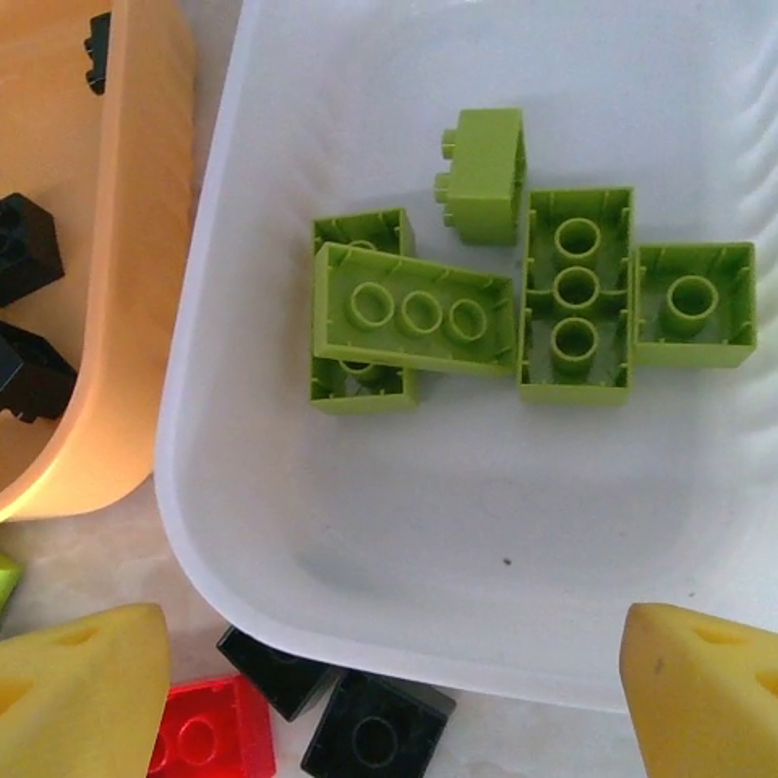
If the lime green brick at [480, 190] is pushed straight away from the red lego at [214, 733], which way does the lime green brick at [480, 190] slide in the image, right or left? Right.
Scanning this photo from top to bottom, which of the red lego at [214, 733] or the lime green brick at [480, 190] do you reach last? The red lego.
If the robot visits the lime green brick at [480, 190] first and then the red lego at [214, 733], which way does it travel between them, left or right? Left.
